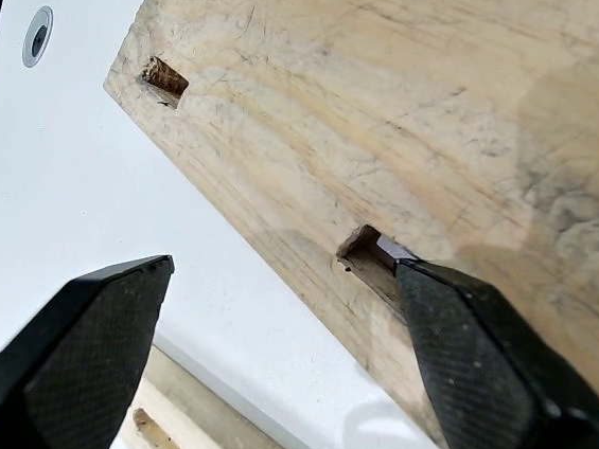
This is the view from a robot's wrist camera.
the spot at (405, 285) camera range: 8.6 cm
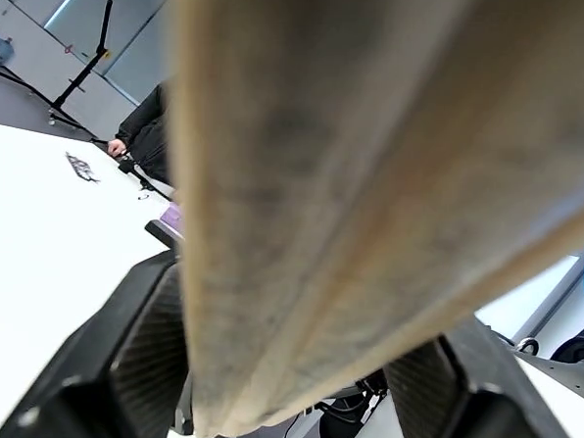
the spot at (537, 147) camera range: 5.2 cm
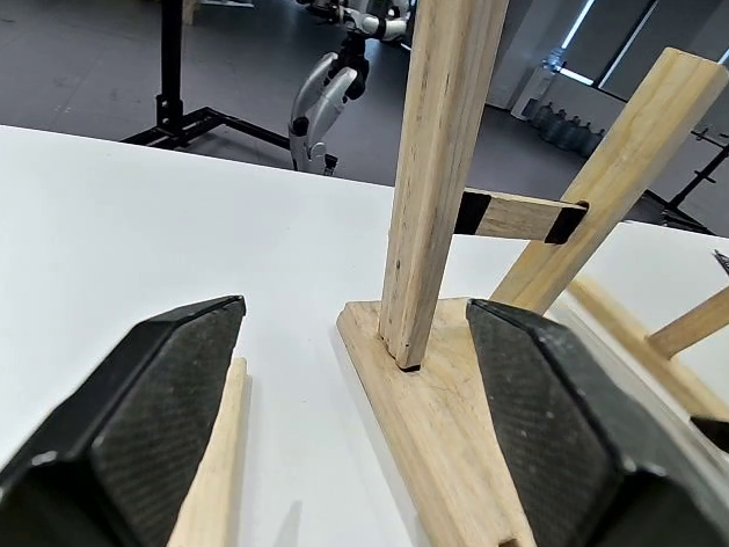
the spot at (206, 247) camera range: 30.3 cm
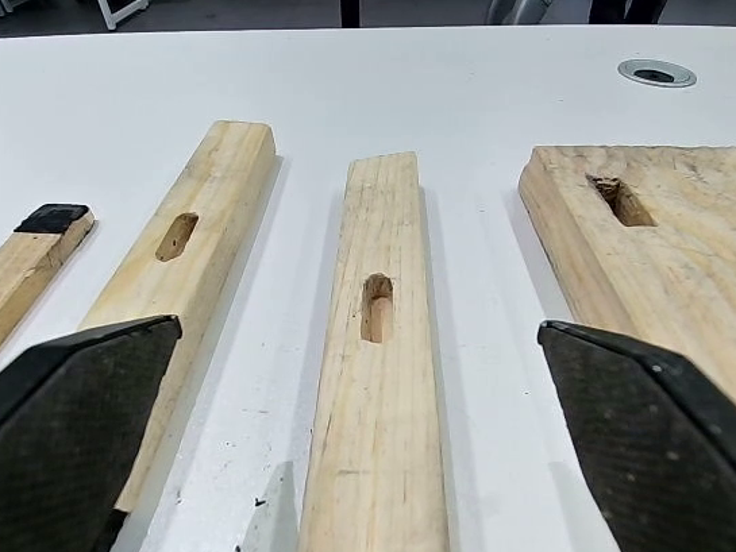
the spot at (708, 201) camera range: 17.5 cm
